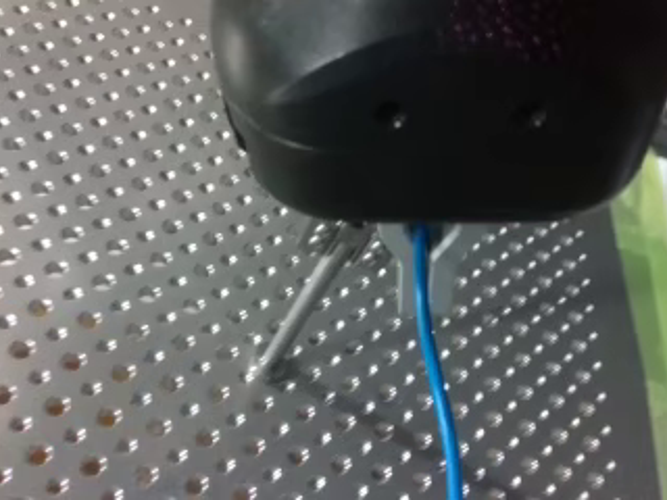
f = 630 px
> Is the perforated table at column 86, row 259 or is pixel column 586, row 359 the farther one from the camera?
pixel column 586, row 359
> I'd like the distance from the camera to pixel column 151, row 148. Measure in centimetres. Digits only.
34.3
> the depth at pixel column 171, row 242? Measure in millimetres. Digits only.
317
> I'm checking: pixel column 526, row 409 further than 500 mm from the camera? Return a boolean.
False
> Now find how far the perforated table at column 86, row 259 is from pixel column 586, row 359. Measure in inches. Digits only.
10.9
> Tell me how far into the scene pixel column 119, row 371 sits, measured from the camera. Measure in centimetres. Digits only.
27.7
